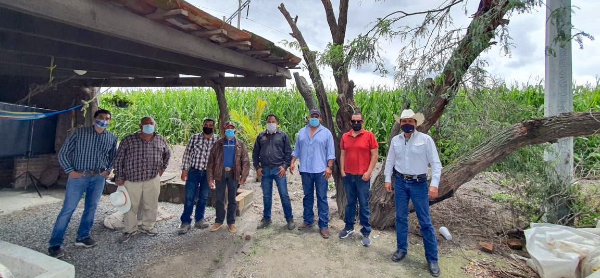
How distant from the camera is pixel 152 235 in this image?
4.39 m

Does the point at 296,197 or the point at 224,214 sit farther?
the point at 296,197

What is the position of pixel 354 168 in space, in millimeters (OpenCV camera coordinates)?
(715, 383, 3986)

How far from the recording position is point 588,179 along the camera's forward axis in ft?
15.3

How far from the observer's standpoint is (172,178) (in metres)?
6.44

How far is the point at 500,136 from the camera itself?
405 centimetres

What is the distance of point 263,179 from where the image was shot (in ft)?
14.9

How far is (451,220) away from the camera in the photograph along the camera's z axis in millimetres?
4852

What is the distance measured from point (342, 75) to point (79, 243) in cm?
433

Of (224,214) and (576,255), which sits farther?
(224,214)

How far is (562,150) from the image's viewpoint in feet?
14.7

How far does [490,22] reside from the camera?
134 inches

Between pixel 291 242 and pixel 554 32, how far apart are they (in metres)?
4.61

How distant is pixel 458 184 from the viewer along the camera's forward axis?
4.21 meters

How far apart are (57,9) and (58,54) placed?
2.08 m

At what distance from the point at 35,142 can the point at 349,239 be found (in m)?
6.87

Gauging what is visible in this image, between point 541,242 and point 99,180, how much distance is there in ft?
17.6

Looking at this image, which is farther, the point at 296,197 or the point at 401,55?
the point at 296,197

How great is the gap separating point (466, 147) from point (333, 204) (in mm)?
2608

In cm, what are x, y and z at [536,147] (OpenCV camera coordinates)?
(362, 13, 470)

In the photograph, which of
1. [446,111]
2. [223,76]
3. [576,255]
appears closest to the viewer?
[576,255]

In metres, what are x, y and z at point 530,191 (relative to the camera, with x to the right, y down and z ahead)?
(3.38, 0.77, 4.49)

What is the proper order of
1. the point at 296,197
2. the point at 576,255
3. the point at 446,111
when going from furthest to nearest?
the point at 296,197 → the point at 446,111 → the point at 576,255
